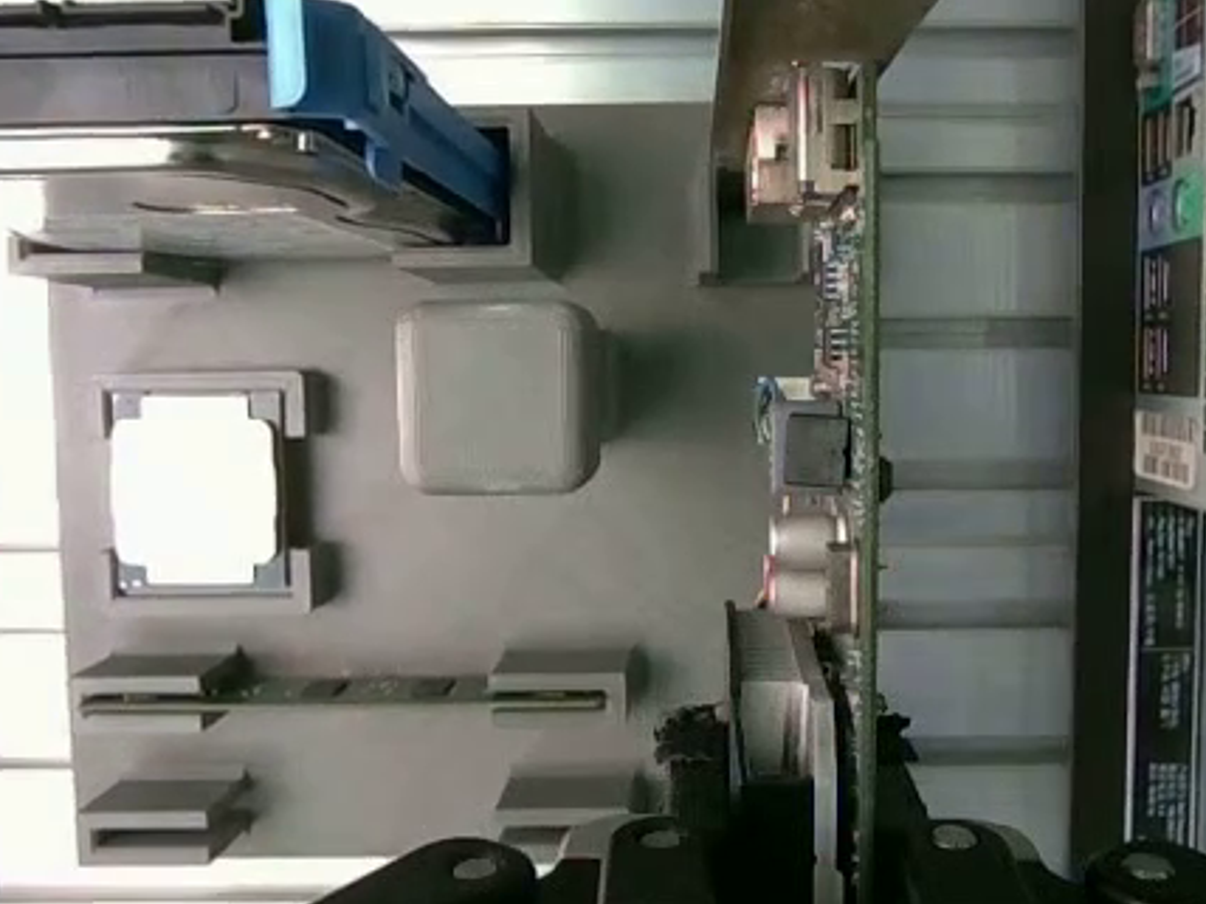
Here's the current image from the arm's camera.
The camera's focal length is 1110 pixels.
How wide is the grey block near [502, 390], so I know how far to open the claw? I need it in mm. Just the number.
29
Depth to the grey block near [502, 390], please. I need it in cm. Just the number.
16.4
